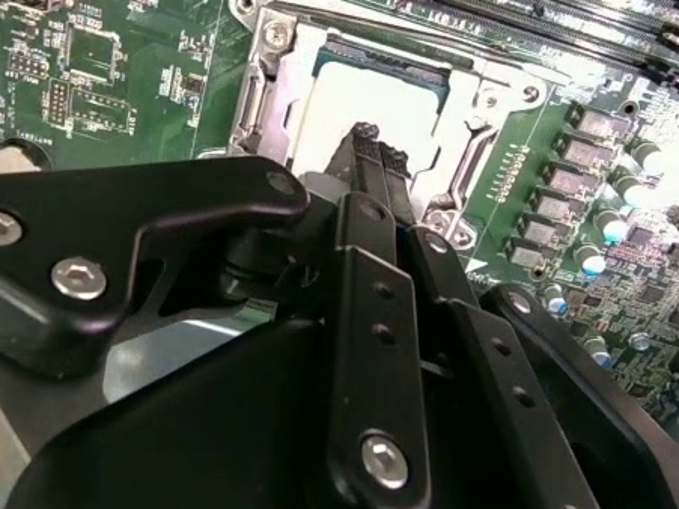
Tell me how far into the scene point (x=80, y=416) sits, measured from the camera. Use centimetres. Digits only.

6.9

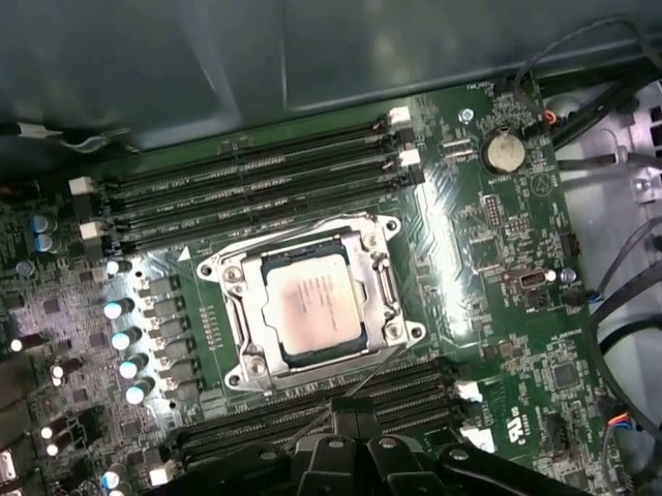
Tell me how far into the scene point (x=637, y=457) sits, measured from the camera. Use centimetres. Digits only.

23.3

